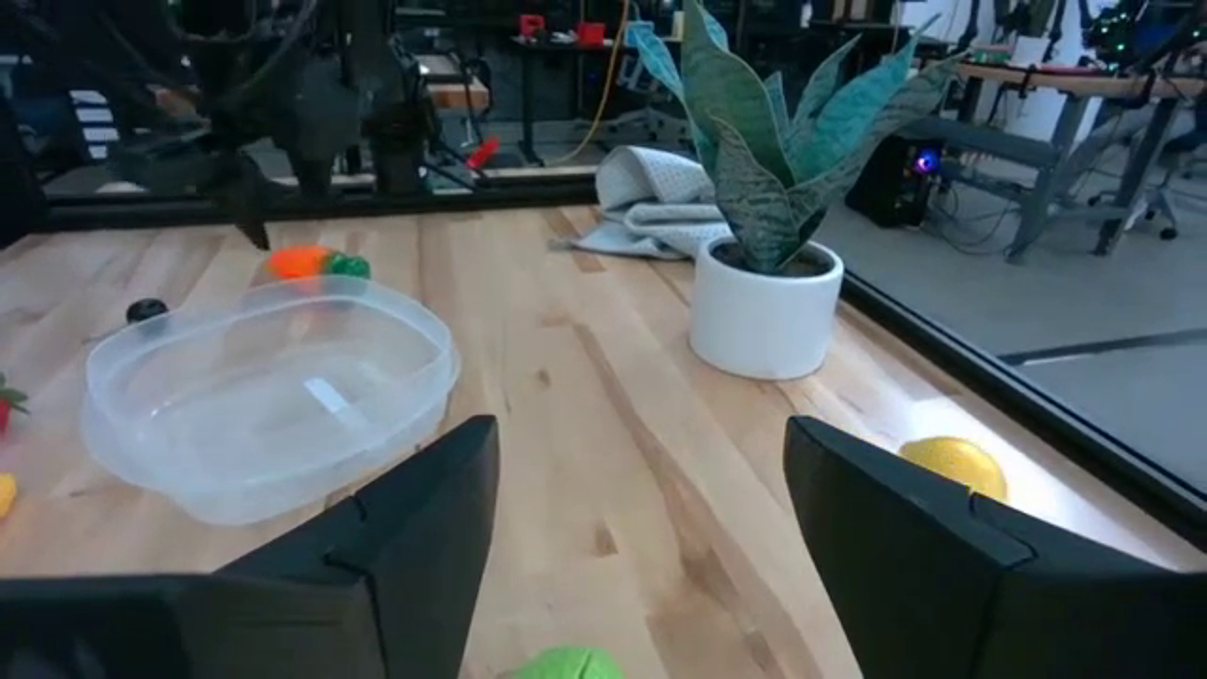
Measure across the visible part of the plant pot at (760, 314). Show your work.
Real size ≈ 9.4 cm
Edge pixels: (692, 300), (832, 315)
Size in pixels = √((832 − 692)² + (315 − 300)²) = 141 px
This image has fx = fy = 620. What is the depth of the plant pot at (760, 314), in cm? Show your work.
Depth = focal length × real size ÷ size in pixels = 620 × 9.4 ÷ 141 = 41.3 cm
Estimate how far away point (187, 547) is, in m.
0.27
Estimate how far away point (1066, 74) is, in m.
2.68
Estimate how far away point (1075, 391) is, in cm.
185.5
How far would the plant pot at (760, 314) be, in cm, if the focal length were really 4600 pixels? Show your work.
Depth = focal length × real size ÷ size in pixels = 4600 × 9.4 ÷ 141 = 306.7 cm
